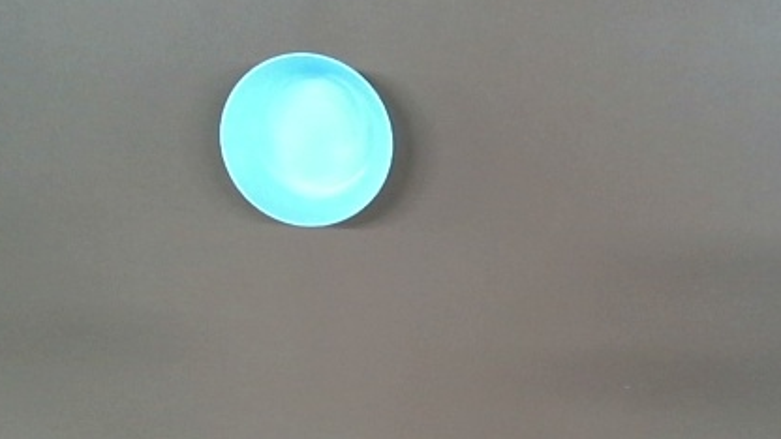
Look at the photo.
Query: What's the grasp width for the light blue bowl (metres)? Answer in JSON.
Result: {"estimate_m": 0.119}
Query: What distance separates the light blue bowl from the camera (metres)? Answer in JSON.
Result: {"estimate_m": 0.544}
